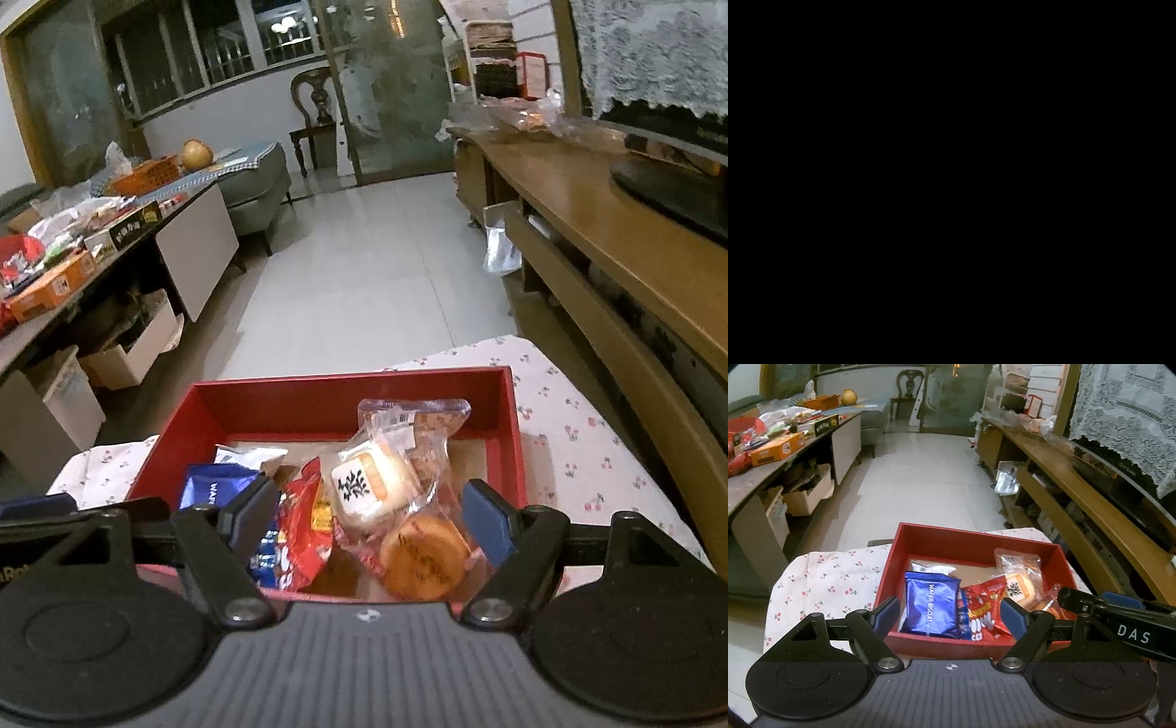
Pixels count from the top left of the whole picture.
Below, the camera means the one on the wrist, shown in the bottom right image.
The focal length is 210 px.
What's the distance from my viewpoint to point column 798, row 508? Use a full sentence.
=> Point column 798, row 508 appears at a camera distance of 595 millimetres.
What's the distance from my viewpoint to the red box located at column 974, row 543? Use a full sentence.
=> The red box located at column 974, row 543 appears at a camera distance of 349 millimetres.
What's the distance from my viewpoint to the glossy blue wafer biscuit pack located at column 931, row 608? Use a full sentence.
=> The glossy blue wafer biscuit pack located at column 931, row 608 appears at a camera distance of 261 millimetres.
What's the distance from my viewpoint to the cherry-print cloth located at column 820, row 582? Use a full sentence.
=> The cherry-print cloth located at column 820, row 582 appears at a camera distance of 292 millimetres.
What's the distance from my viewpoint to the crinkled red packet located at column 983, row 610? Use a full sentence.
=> The crinkled red packet located at column 983, row 610 appears at a camera distance of 266 millimetres.
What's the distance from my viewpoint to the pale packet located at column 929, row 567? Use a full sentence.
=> The pale packet located at column 929, row 567 appears at a camera distance of 330 millimetres.
